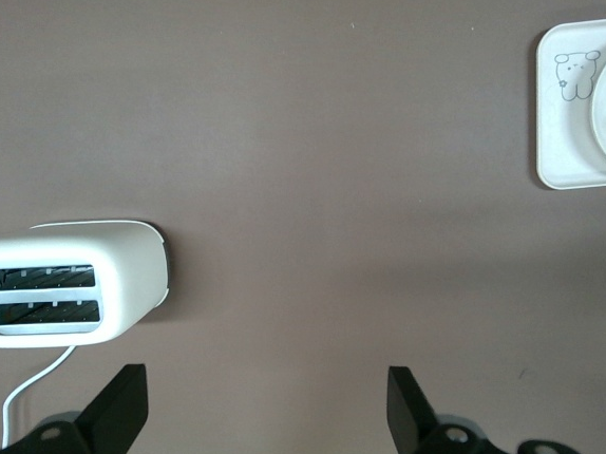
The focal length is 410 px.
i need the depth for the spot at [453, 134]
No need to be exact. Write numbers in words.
Fifty-nine centimetres

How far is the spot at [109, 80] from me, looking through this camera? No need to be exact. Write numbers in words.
Fifty-eight centimetres

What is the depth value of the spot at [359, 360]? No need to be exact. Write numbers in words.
Sixty-three centimetres

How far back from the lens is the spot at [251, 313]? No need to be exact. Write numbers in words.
Sixty-two centimetres

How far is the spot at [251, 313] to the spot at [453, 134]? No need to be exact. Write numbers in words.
Thirty-nine centimetres

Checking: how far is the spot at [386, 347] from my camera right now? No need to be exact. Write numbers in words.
Sixty-three centimetres

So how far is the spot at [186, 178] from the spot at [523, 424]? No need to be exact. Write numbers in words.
Sixty-five centimetres

